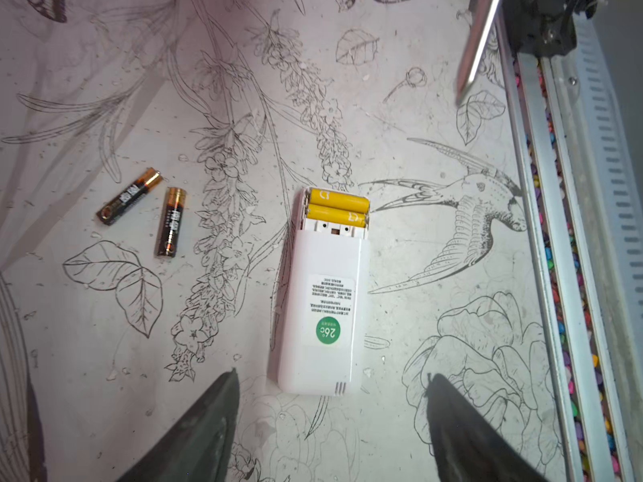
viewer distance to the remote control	17.7 cm
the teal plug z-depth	Not in the image
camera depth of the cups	Cups not visible
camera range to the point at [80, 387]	16.3 cm
